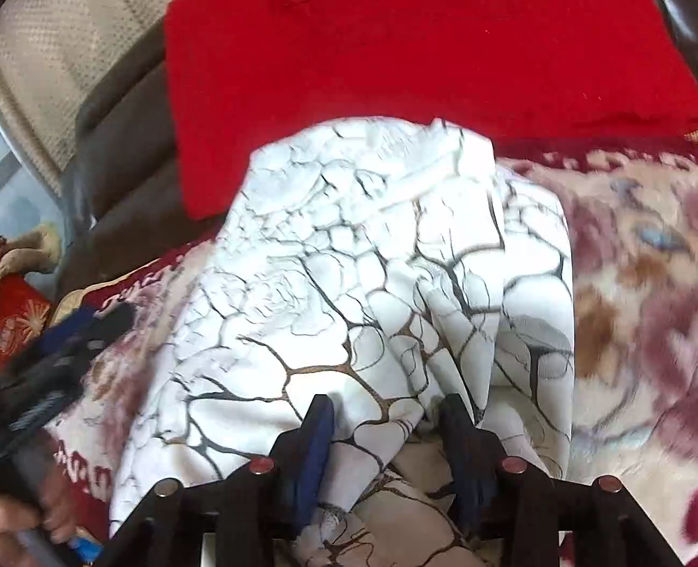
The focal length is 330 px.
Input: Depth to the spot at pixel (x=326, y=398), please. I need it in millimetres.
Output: About 108 mm.
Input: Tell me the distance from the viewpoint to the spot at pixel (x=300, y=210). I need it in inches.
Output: I'd say 7.9 in.
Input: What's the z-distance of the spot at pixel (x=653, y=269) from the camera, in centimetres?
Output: Its depth is about 15.2 cm.
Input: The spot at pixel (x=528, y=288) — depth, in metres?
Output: That's 0.122 m.
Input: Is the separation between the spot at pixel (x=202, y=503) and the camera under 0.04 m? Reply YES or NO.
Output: NO.
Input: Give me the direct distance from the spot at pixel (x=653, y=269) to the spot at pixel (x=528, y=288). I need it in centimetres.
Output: Looks like 13.5 cm.
